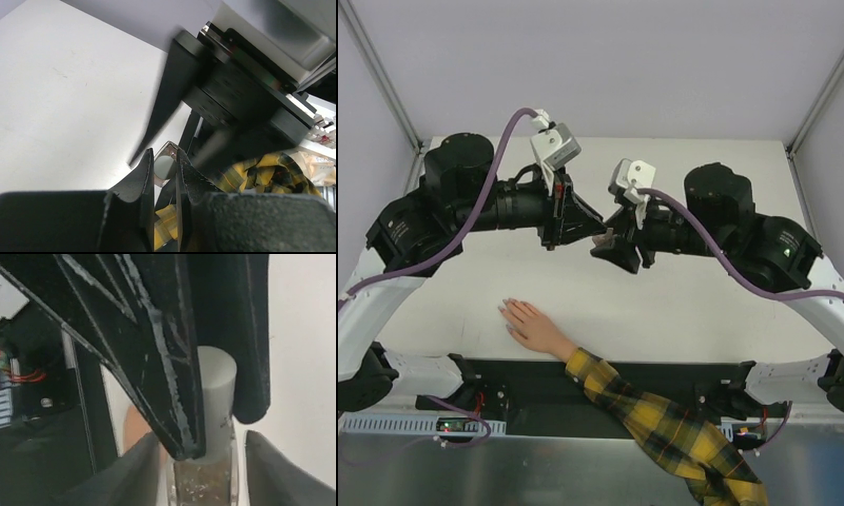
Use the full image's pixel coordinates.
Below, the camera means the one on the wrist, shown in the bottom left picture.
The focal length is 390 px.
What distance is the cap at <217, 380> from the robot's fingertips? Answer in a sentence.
From the fingertips, the distance to the cap at <217, 380> comes to 2.6 in.
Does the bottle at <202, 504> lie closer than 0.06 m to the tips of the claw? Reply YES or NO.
YES
